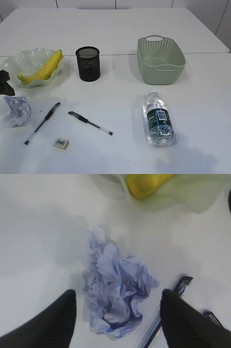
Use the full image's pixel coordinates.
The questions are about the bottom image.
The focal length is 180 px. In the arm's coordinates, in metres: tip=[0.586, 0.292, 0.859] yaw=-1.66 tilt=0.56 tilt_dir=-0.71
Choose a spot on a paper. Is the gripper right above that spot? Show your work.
Paper: at (117, 297)
Going straight down, the gripper lands at: (94, 289)
Error right in the picture ~ 0.010 m
Error up in the picture ~ -0.003 m
Picture right, in the arm's axes = (cos(yaw), sin(yaw)) = (cos(-1.66), sin(-1.66)) = (-0.089, -0.996)
Picture up, in the arm's axes = (-sin(yaw), cos(yaw)) = (0.996, -0.089)
Move = error right * picture right + error up * picture up = 0.010 * (-0.089, -0.996) + (-0.003) * (0.996, -0.089) = (-0.004, -0.010) m
New position = tip + move = (0.586, 0.292) + (-0.004, -0.010) = (0.582, 0.282) m
Distance to move = sqrt((-0.004)**2 + (-0.010)**2) = 0.011 m
Lined up (within 0.02 m)? 0.011 < 0.02, so yes
